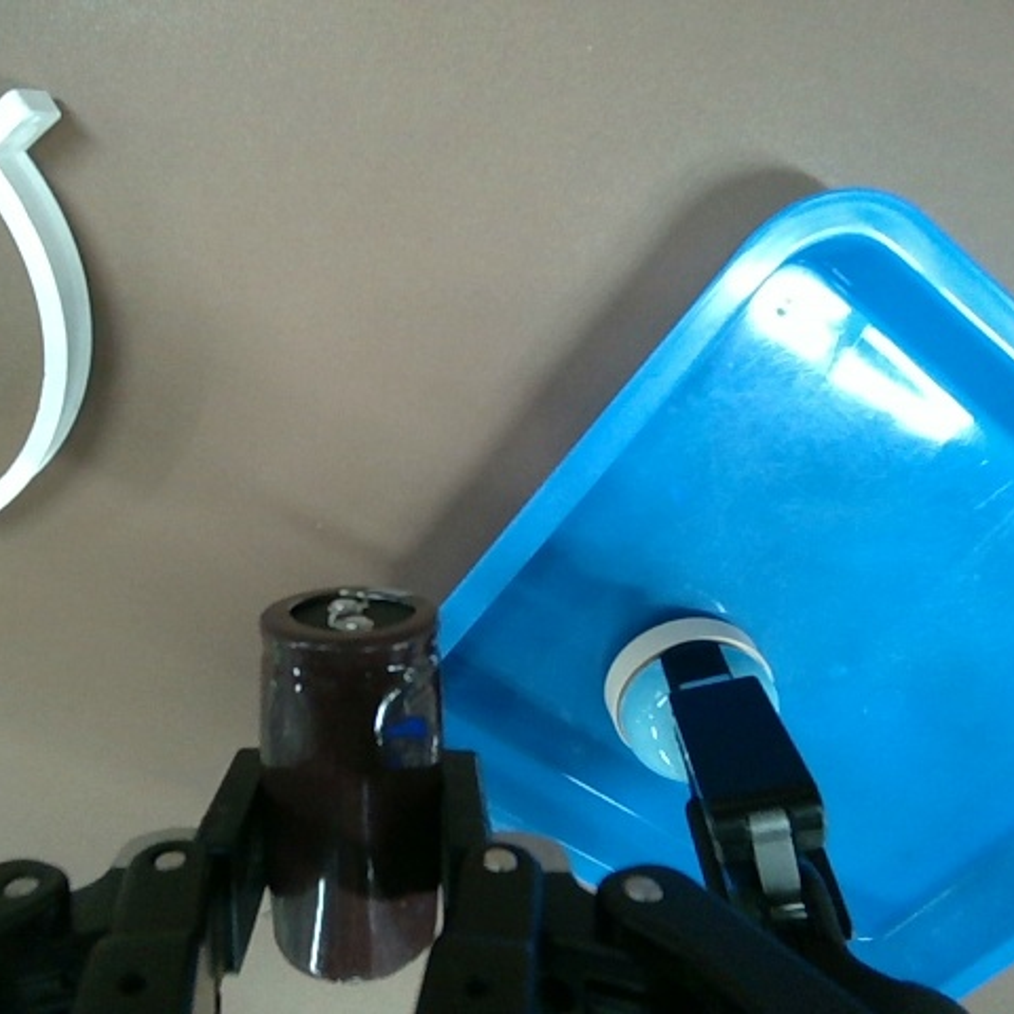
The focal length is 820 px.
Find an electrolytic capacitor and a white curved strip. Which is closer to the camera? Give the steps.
Electrolytic capacitor: at (341, 721), depth ≈ 12.7 cm
White curved strip: at (60, 360), depth ≈ 25.7 cm
Comparison: 12.7 < 25.7
Answer: electrolytic capacitor
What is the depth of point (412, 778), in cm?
13.3
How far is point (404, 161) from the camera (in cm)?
25.8
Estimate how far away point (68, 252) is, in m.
0.257
